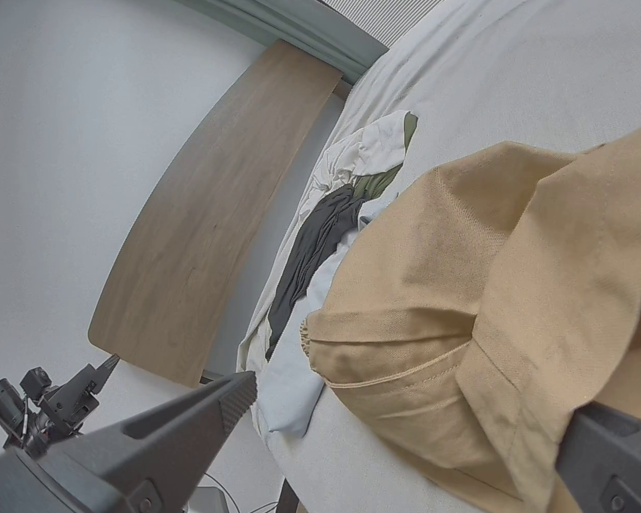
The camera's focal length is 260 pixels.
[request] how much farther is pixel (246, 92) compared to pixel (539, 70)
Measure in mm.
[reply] 834
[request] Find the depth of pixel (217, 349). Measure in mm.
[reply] 866
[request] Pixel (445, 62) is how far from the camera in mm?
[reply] 395
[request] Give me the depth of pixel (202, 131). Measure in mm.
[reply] 935
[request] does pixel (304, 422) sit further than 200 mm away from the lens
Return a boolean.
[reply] True
